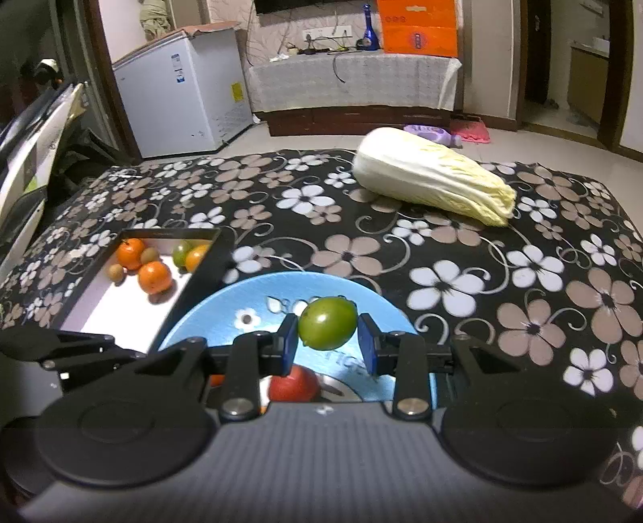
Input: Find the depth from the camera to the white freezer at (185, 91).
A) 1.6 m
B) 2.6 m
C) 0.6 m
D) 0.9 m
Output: A) 1.6 m
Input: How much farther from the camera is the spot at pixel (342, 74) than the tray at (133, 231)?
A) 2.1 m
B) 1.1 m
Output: B) 1.1 m
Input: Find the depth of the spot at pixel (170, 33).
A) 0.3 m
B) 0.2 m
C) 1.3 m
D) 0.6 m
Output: C) 1.3 m
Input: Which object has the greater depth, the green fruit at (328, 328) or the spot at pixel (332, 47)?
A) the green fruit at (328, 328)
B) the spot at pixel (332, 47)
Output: B) the spot at pixel (332, 47)
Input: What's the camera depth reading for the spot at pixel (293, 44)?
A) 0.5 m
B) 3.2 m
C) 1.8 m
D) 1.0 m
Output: C) 1.8 m
